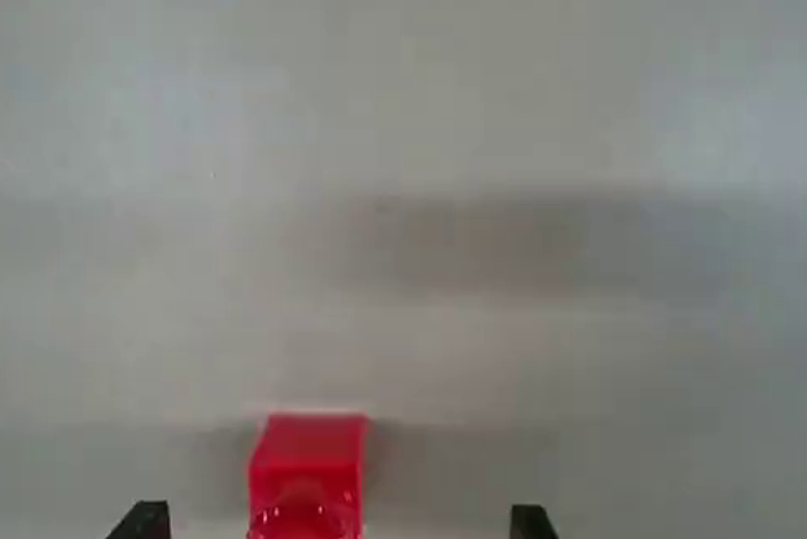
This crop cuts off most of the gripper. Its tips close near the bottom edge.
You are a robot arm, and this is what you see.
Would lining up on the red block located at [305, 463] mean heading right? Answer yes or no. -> No
